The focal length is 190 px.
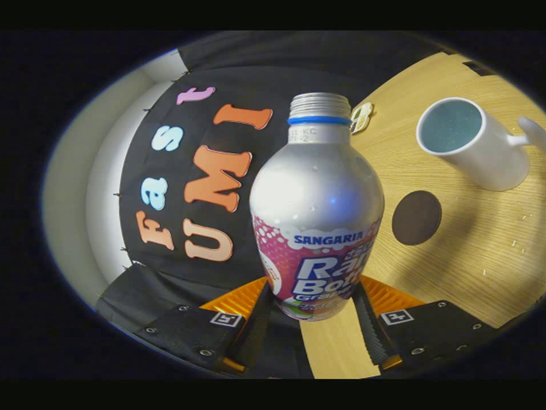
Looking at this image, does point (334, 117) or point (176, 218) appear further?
point (176, 218)

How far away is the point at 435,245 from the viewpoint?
0.120 metres

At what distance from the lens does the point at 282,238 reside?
7.2cm

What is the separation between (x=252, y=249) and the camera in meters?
0.697

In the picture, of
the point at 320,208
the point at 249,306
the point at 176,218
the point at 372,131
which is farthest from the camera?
the point at 176,218

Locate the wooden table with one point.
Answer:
(483, 250)

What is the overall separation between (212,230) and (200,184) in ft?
0.802

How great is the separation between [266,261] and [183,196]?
0.716m

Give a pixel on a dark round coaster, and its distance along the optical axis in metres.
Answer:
(416, 217), 0.166 metres

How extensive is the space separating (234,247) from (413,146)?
2.359 ft

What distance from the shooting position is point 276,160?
0.076m

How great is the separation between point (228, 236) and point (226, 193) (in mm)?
212

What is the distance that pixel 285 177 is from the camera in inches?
2.68

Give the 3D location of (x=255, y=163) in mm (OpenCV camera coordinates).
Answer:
(-71, -196, 654)

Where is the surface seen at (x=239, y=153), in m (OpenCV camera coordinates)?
(-0.141, -0.251, 0.651)

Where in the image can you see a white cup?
[475, 143]

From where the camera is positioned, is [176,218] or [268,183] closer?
[268,183]

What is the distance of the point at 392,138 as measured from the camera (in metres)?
0.251

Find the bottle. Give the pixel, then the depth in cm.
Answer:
[317, 210], 6.2 cm

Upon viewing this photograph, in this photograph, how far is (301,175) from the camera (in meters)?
0.066

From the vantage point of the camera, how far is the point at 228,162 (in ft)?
2.159
